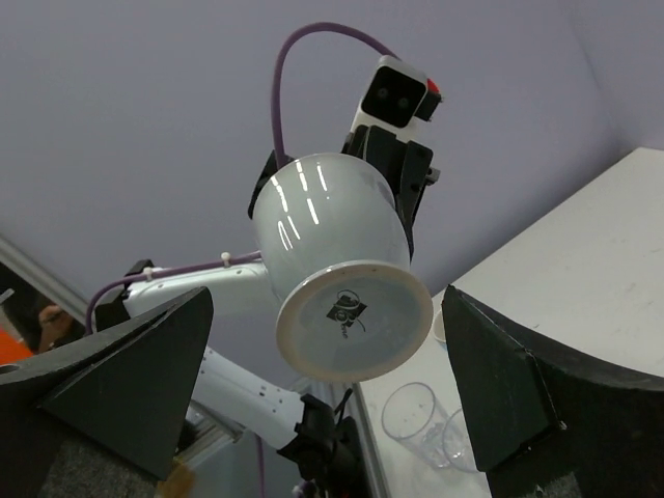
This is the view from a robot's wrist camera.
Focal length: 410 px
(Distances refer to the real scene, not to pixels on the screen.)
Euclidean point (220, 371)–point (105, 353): 47.1 centimeters.
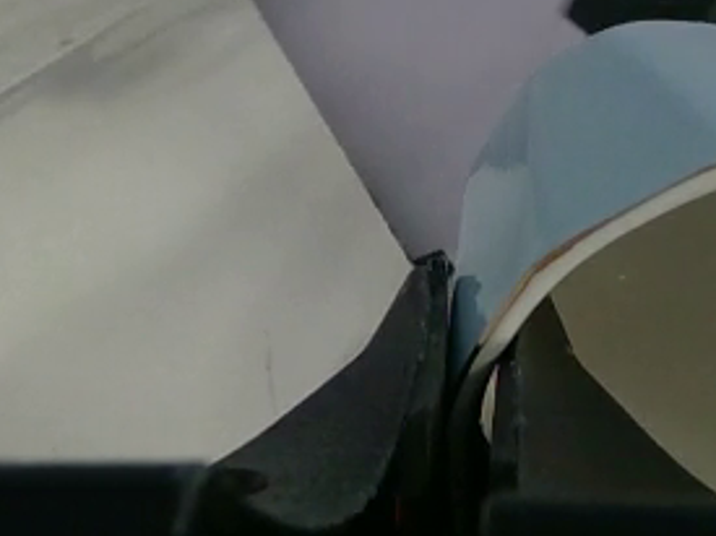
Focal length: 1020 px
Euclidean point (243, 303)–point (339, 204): 16.9 centimeters.
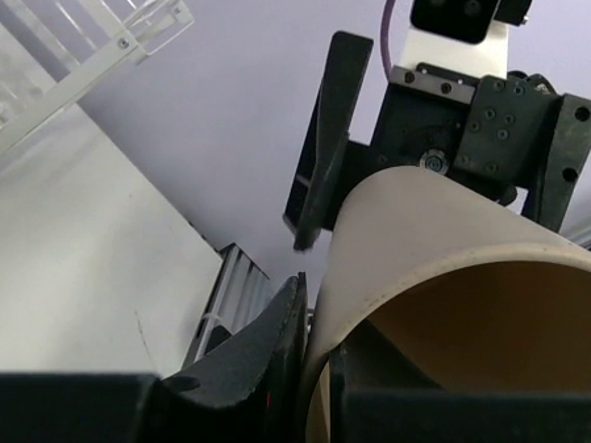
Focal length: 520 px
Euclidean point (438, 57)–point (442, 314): 15.3 centimeters.
